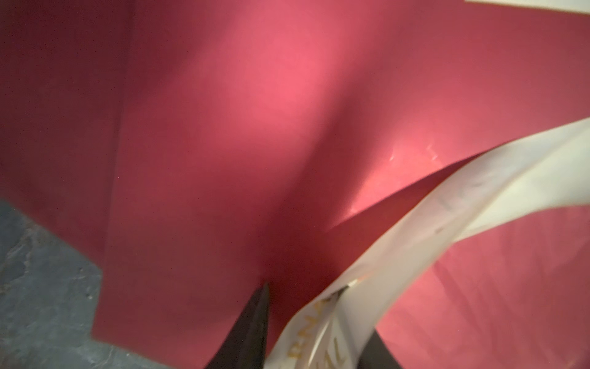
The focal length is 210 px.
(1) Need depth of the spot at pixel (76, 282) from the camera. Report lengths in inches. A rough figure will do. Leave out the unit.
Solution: 4
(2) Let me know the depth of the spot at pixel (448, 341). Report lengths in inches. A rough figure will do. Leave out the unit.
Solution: 5
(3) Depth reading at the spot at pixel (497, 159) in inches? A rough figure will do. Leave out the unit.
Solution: 3
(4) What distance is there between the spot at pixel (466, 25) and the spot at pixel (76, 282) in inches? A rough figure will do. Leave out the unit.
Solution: 8
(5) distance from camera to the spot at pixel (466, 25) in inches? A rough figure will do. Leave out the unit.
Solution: 3
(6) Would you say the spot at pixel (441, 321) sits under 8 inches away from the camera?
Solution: Yes
